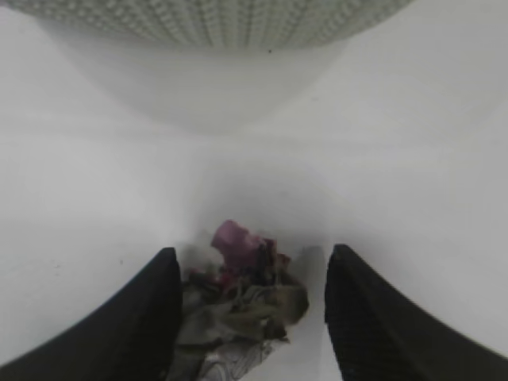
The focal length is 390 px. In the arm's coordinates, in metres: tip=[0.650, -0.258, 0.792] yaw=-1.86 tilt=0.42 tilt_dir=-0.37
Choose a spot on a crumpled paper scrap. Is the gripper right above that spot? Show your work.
Crumpled paper scrap: at (237, 305)
Going straight down, the gripper lands at: (251, 256)
Error right in the picture ≈ -0.005 m
Error up in the picture ≈ -0.012 m
Picture right, in the arm's axes = (cos(yaw), sin(yaw)) = (cos(-1.86), sin(-1.86)) = (-0.285, -0.958)
Picture up, in the arm's axes = (-sin(yaw), cos(yaw)) = (0.958, -0.285)
Move = error right * picture right + error up * picture up = -0.005 * (-0.285, -0.958) + (-0.012) * (0.958, -0.285) = (-0.010, 0.008) m
Goal = tip + move = (0.650, -0.258) + (-0.010, 0.008) = (0.640, -0.250) m
Length of the move = sqrt((-0.010)^2 + 0.008^2) = 0.013 m
Lined up (within 0.02 m)? 0.013 < 0.02, so yes
